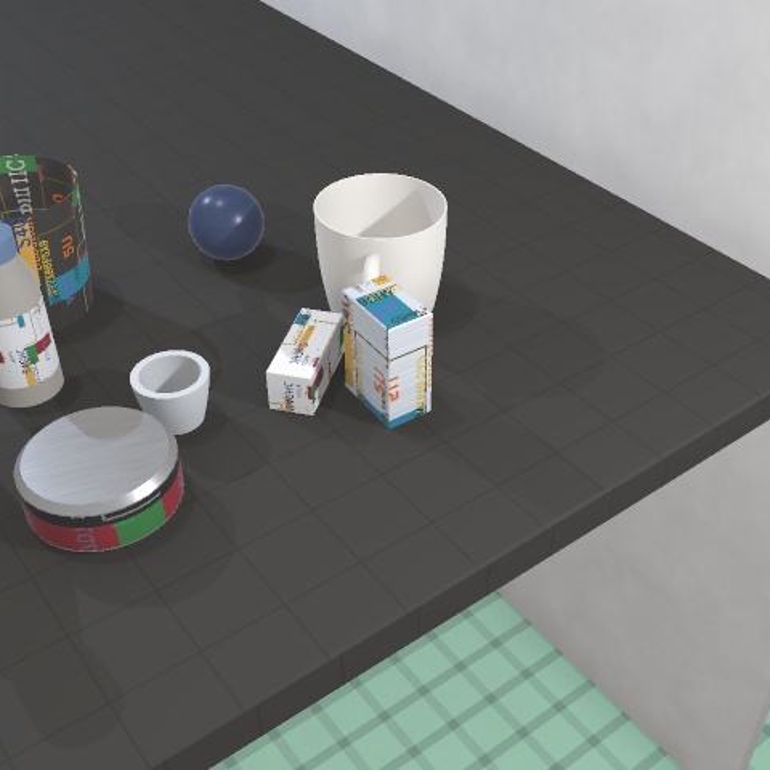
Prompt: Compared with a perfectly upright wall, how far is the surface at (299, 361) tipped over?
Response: 90°.

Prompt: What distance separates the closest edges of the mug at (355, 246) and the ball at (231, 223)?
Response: 6 cm.

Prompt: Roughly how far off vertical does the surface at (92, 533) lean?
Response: 0°.

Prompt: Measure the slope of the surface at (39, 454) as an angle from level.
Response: 0°.

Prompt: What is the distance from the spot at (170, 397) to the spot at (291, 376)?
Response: 7 cm.

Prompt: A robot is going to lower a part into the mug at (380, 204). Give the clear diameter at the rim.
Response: 9 cm.

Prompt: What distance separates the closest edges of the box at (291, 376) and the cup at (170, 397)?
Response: 3 cm.

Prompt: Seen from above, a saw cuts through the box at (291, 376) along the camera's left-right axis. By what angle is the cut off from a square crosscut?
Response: 15°.

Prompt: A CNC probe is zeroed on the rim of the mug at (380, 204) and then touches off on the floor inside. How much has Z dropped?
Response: 7 cm.

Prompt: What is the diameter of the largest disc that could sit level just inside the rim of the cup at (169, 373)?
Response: 4 cm.

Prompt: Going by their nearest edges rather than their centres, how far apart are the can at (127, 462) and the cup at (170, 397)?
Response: 1 cm.

